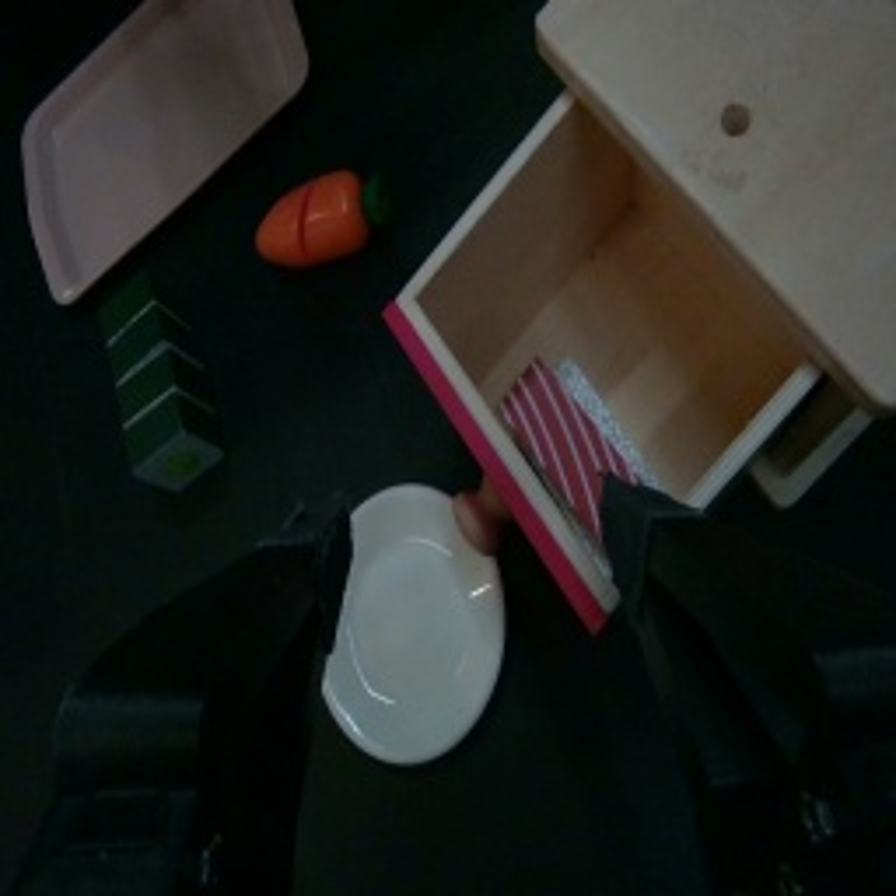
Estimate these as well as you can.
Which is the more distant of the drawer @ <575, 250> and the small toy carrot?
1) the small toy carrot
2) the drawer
1)
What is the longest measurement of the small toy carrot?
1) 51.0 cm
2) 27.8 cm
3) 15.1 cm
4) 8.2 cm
4)
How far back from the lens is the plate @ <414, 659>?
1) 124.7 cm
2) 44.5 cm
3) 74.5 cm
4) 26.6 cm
4)
